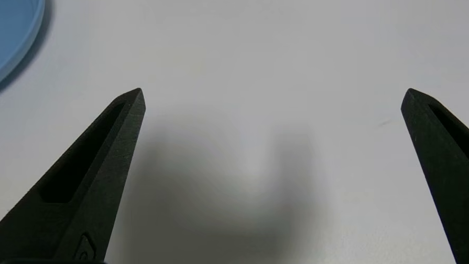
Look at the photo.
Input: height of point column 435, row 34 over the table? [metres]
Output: 0.000 m
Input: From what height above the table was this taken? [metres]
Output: 0.221 m
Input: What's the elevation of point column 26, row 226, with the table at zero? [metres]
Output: 0.152 m
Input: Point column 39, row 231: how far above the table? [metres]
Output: 0.153 m
